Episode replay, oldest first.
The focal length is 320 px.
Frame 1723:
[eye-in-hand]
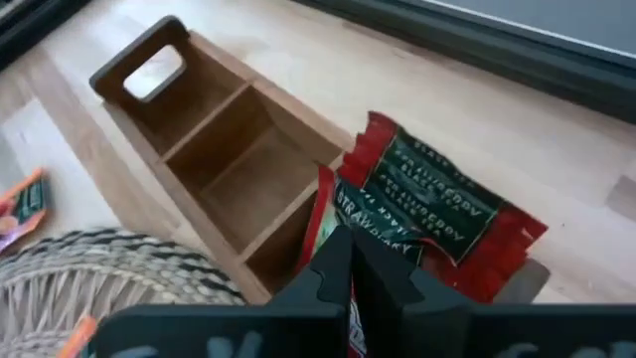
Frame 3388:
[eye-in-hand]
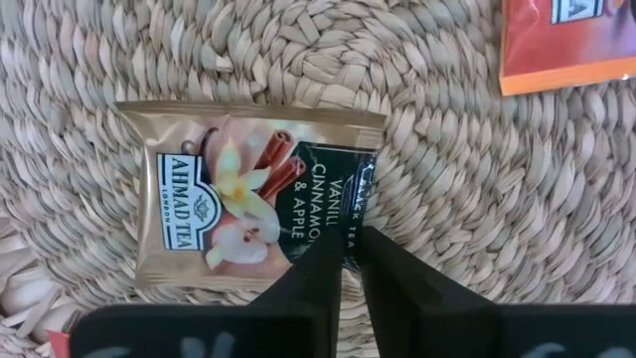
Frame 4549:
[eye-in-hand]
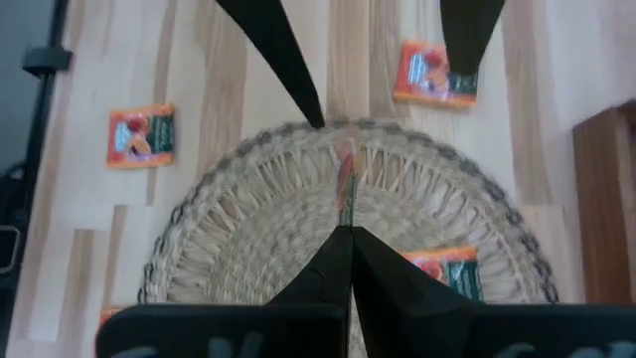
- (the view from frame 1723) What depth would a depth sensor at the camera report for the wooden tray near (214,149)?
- Roughly 7.3 inches.
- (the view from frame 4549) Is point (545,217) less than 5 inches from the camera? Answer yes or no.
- No.
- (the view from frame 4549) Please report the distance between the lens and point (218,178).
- Roughly 13.1 inches.
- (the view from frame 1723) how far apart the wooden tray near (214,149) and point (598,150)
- ~7.8 inches
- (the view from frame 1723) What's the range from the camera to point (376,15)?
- Approximately 9.5 inches.
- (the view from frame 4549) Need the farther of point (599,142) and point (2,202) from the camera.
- Point (2,202) is more distant.
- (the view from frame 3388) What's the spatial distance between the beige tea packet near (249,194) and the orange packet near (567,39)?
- About 3.8 inches.
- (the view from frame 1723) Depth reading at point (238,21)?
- Around 11.8 inches.
